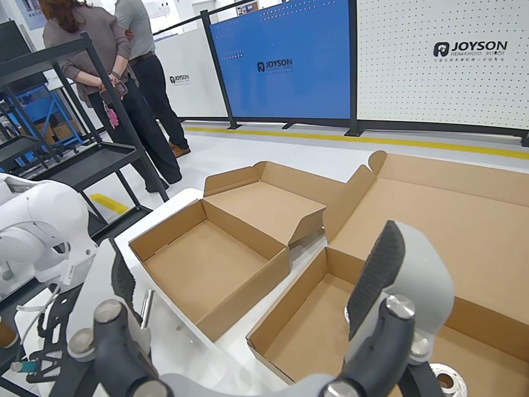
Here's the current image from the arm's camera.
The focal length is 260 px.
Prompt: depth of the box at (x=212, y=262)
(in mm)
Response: Maybe 561 mm.

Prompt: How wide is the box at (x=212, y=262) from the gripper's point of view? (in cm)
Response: I'd say 21.4 cm.

